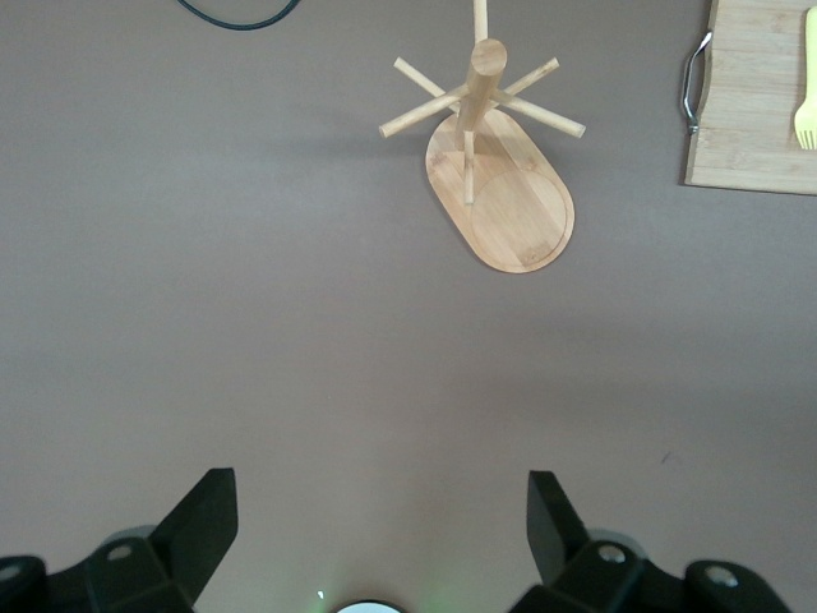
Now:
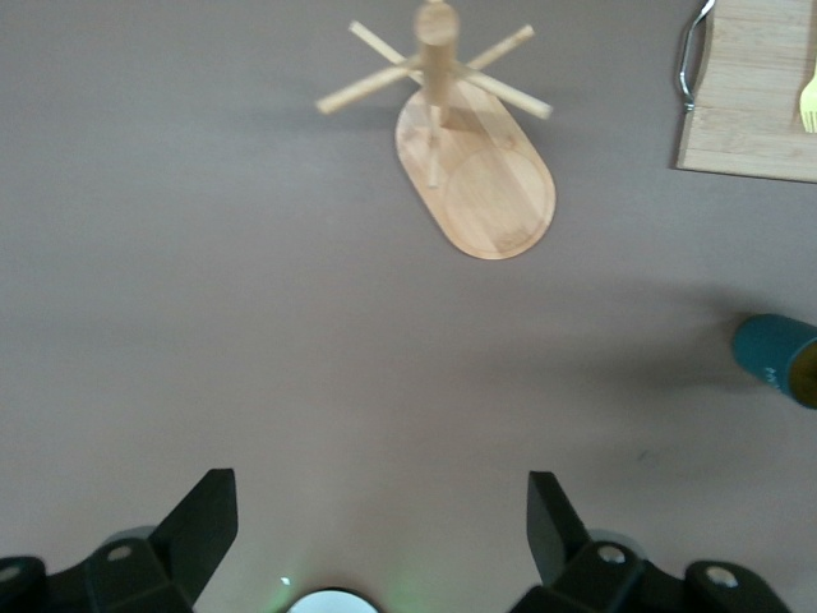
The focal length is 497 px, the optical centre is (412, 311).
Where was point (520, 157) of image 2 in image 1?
[540, 177]
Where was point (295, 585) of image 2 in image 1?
[330, 599]
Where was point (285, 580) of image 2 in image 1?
[320, 594]
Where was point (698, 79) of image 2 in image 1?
[701, 104]
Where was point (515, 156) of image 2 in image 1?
[535, 176]
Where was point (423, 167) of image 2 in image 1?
[451, 189]
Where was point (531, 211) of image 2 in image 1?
[552, 227]
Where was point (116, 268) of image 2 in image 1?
[160, 290]
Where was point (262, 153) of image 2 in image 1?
[300, 179]
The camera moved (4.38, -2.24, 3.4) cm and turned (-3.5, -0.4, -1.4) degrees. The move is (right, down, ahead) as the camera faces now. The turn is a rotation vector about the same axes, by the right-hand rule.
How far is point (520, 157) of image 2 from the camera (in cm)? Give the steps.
Match in image 1: (540, 177)
Lens distortion: small
With the camera's turn undone = (540, 177) rotated by (3.5, 0.4, 1.4) degrees = (550, 147)
Disparity in x = 550 - 520 = 30 px
Pixels from centre = 550 - 412 = 138 px
Depth = (focal length * move right - pixels from centre * move ahead) / disparity = (497 * 4.38 - 138 * 3.4) / 30 = (2176.86 - 469.2) / 30 = 1707.66 / 30 = 56.9 cm
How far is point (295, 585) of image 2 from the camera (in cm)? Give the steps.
Match in image 1: (330, 599)
Lens distortion: small
With the camera's turn undone = (330, 599) rotated by (3.5, 0.4, 1.4) degrees = (330, 558)
Disparity in x = 330 - 295 = 35 px
Pixels from centre = 330 - 412 = -82 px
Depth = (focal length * move right - pixels from centre * move ahead) / disparity = (497 * 4.38 - (-82) * 3.4) / 35 = (2176.86 - (-278.8)) / 35 = 2455.66 / 35 = 70.2 cm
